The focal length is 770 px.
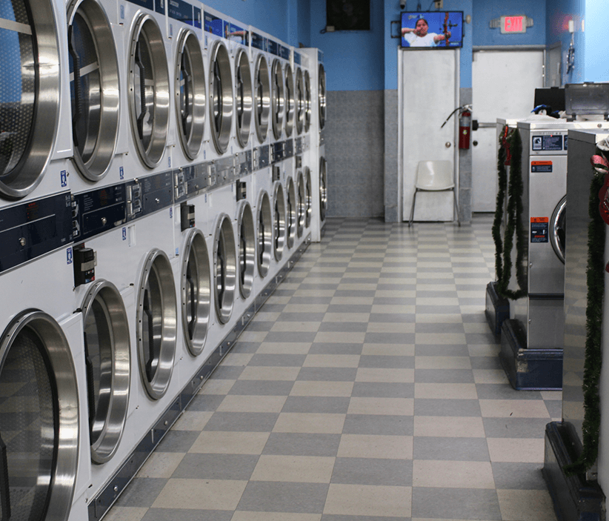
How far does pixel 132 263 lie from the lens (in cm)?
316

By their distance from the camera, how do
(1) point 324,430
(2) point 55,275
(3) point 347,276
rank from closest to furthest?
(2) point 55,275, (1) point 324,430, (3) point 347,276

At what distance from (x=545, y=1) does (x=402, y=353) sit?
792cm

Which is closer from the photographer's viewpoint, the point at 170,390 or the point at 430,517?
the point at 430,517

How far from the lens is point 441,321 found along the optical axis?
5.62m

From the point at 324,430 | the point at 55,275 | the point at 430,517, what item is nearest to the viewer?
the point at 55,275

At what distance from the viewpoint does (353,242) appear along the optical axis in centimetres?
929

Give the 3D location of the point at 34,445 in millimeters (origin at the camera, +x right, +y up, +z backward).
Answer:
(-830, -569, -2360)

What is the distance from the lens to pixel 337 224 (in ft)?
35.9

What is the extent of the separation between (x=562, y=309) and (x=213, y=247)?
200cm

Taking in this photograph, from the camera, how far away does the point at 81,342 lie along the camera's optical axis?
2.48m

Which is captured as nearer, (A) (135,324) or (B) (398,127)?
(A) (135,324)

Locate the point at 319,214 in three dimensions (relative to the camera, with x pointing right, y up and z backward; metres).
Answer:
(0.19, 0.57, -9.56)

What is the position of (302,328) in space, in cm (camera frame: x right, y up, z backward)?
(-1, -49, -556)

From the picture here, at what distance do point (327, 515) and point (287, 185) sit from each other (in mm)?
4746

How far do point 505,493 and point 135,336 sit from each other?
1.61 metres

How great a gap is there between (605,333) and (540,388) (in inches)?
72.1

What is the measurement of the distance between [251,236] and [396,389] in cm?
198

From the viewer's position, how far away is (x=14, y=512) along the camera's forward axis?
225cm

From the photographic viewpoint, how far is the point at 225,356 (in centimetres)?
493

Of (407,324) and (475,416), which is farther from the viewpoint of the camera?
(407,324)

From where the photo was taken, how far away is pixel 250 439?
143 inches

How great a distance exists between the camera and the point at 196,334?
4.34m
